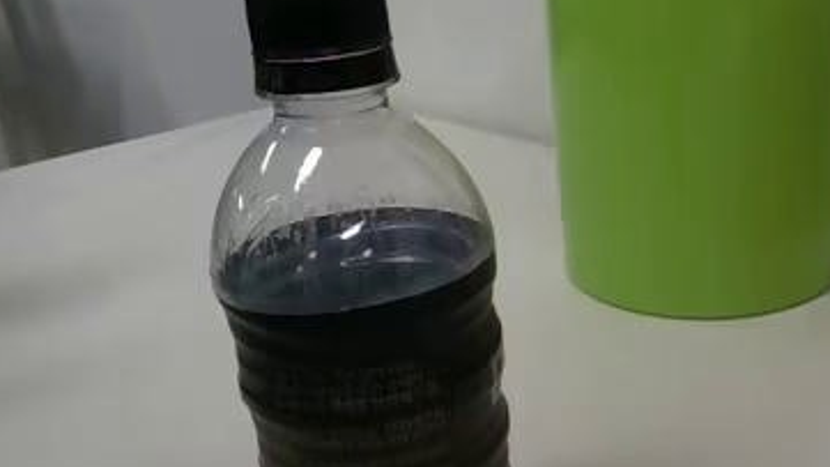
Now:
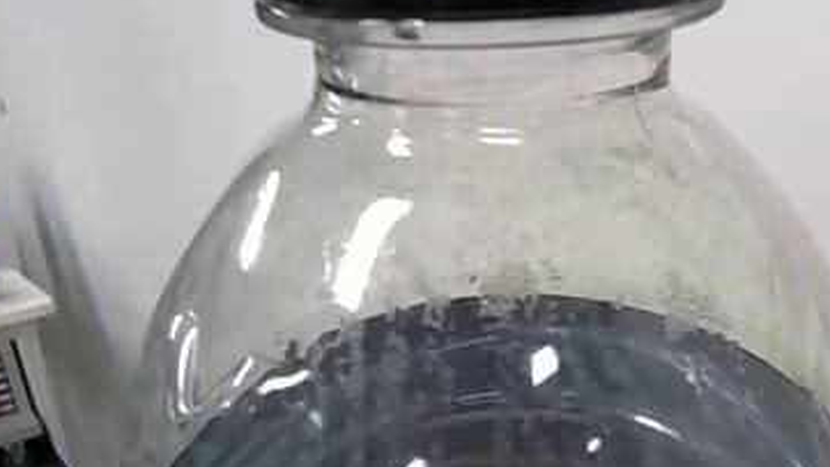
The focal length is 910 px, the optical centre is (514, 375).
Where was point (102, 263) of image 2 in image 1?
out of view
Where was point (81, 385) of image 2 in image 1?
[43, 125]
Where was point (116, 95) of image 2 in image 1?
out of view
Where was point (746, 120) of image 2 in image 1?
out of view
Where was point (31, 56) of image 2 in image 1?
out of view
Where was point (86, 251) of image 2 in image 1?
out of view
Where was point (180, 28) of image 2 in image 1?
out of view
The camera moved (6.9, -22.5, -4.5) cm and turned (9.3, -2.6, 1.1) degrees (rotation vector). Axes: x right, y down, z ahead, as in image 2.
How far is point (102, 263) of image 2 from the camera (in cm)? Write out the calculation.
Match in image 1: out of view, so can't triangulate
Depth ≈ 162.2 cm
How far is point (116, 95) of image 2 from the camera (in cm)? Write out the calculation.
Match in image 1: out of view, so can't triangulate
Depth ≈ 125.2 cm
